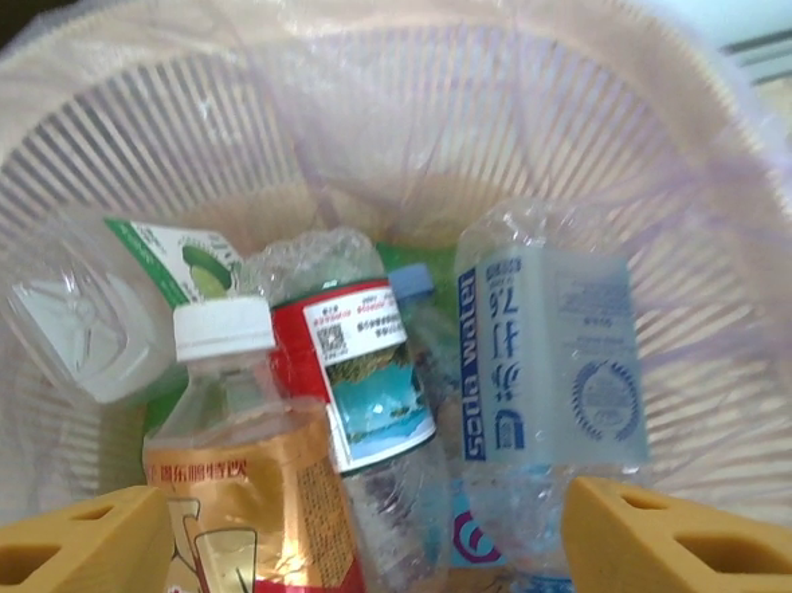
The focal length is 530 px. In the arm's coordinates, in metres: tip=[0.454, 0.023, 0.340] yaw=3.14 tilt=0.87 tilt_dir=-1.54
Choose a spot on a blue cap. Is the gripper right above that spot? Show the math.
Blue cap: at (411, 282)
Spot straight below the gripper: (370, 522)
Error right in the image ≈ 0.020 m
Error up in the image ≈ 0.111 m
Image right, in the arm's axes = (cos(yaw), sin(yaw)) = (cos(3.14), sin(3.14)) = (-1.000, 0.002)
Image up, in the arm's axes = (-sin(yaw), cos(yaw)) = (-0.002, -1.000)
Move = error right × image right + error up × image up = 0.020 × (-1.000, 0.002) + 0.111 × (-0.002, -1.000) = (-0.020, -0.111) m
Target = tip + move = (0.454, 0.023) + (-0.020, -0.111) = (0.434, -0.088) m
Length of the move = √((-0.020)² + (-0.111)²) = 0.113 m
Lined up (within 0.02 m)? 0.113 ≥ 0.02, so no
